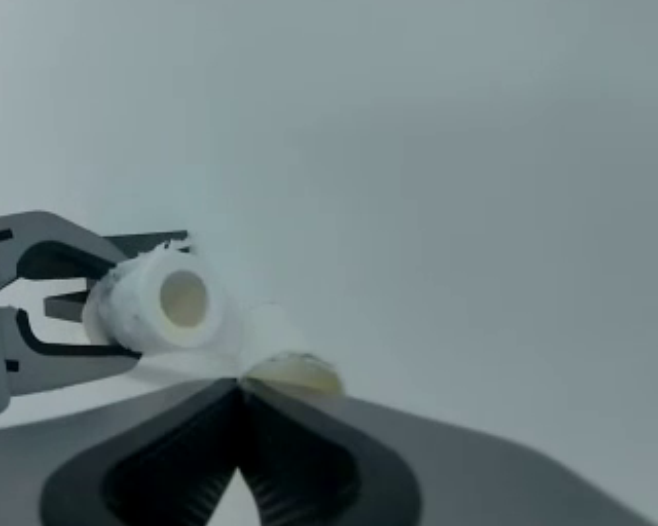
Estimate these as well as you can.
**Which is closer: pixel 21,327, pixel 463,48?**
Of pixel 21,327 and pixel 463,48, the one in front from the camera's view is pixel 21,327.

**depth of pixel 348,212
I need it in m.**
The camera is separated from pixel 348,212 by 0.280 meters.

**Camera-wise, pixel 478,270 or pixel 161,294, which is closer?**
In the comparison between pixel 478,270 and pixel 161,294, the closer to the camera is pixel 161,294.

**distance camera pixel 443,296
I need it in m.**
The camera sees pixel 443,296 at a depth of 0.281 meters.

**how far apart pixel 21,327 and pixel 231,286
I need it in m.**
A string stretched from pixel 21,327 to pixel 231,286 would measure 0.197 meters.

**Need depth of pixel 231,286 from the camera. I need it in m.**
The range from the camera to pixel 231,286 is 0.302 meters.

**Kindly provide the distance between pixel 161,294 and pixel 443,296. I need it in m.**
In the real scene, pixel 161,294 and pixel 443,296 are separated by 0.230 meters, point to point.

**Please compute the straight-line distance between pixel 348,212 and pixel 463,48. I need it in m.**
Measured in 3D, the distance from pixel 348,212 to pixel 463,48 is 0.188 meters.

